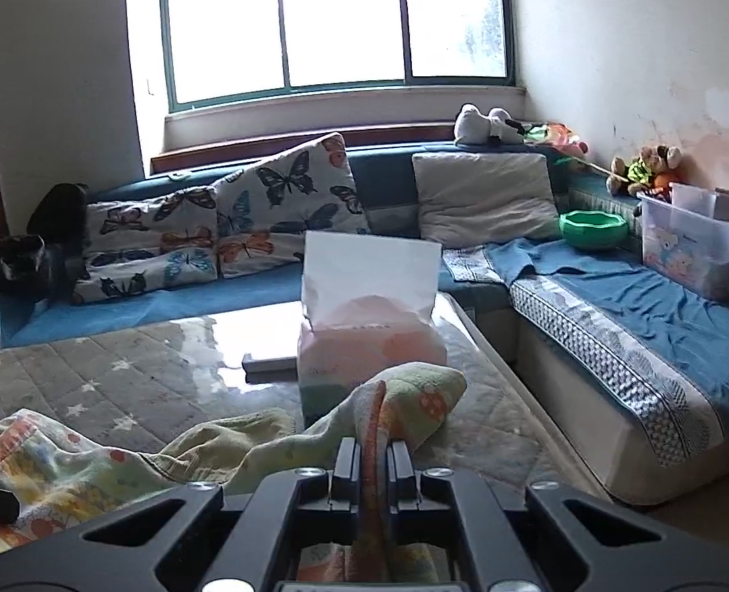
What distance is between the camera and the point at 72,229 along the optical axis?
1.78 metres

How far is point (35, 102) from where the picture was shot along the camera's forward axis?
1.76m

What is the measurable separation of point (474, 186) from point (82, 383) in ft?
5.81

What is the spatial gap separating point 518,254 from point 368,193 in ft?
2.35

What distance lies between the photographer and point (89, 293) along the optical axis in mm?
1664

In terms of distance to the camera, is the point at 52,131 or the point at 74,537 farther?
the point at 52,131

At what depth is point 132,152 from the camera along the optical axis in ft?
6.43

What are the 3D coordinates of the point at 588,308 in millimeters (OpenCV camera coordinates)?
(609, 28, 1235)

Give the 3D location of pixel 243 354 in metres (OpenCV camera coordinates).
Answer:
(-0.131, 0.062, 0.517)

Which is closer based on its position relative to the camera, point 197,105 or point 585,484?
point 585,484

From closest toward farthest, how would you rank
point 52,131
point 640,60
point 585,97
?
point 640,60 → point 52,131 → point 585,97

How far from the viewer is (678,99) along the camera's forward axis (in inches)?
58.25

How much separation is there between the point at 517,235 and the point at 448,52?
59.68 inches

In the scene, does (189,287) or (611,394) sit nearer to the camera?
(611,394)

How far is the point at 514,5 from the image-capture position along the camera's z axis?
2.54 meters

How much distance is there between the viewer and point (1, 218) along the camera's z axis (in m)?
1.90

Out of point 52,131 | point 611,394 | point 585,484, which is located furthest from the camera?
point 52,131

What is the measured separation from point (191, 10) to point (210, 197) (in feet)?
4.75

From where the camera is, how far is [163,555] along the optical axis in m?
0.06

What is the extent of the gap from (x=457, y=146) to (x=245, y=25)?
148.0 cm

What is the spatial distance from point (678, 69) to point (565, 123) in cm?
91.2

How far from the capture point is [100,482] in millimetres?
241

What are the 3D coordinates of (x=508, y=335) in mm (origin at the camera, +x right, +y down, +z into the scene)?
(468, 125, 1536)
